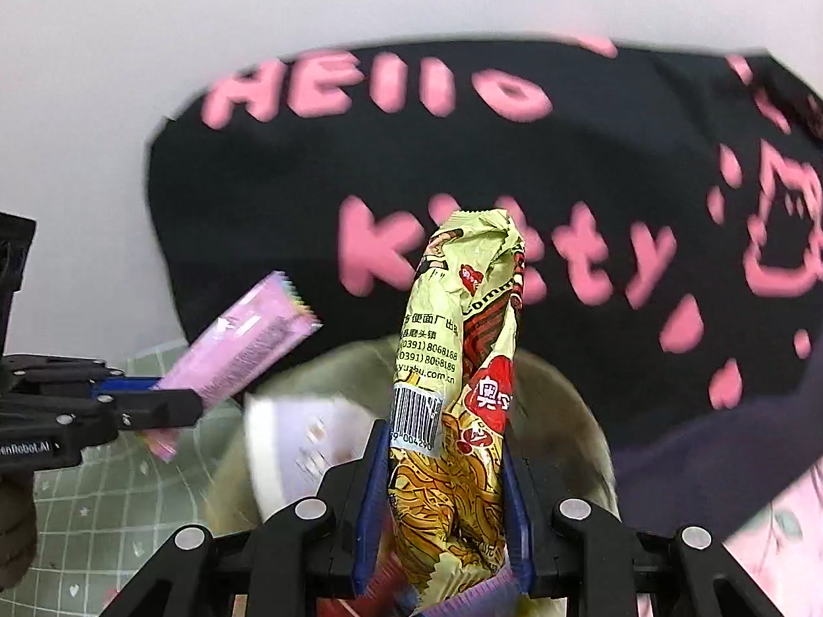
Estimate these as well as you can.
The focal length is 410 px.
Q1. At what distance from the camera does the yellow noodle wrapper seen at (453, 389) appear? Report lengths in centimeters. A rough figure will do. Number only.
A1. 11

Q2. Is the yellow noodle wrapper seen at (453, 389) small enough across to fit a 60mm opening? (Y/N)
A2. Y

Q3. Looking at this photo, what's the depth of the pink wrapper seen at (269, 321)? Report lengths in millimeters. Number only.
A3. 174

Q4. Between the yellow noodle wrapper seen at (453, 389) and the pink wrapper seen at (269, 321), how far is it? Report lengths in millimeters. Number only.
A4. 105

